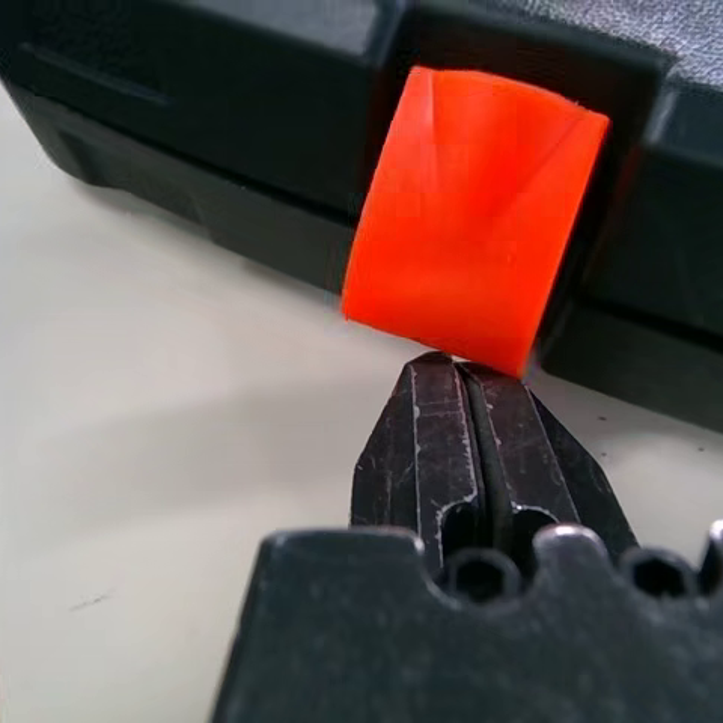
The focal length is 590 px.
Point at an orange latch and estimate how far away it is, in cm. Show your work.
Position in the image: (472, 220)
Opposite edges: (424, 344), (514, 82)
Apparent size = √((514 − 424)² + (344 − 82)²) = 277 px
Actual size ≈ 3.7 cm
Depth = focal length × actual size ÷ apparent size = 590 × 3.7 ÷ 277 = 7.9 cm
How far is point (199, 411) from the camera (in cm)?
12.8
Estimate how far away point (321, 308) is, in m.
0.14
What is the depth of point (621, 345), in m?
0.11
